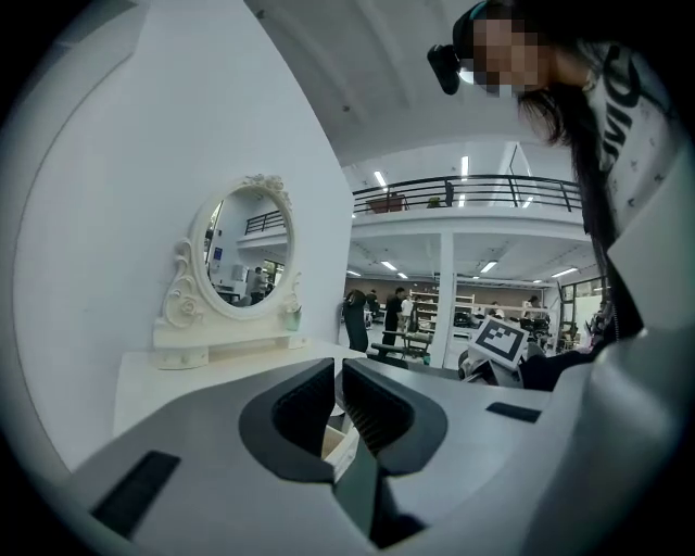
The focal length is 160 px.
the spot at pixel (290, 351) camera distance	74cm
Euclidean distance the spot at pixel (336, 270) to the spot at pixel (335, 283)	10cm
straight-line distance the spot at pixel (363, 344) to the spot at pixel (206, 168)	165cm
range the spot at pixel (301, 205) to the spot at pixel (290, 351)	80cm
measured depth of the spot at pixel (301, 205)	90cm
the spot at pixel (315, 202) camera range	101cm
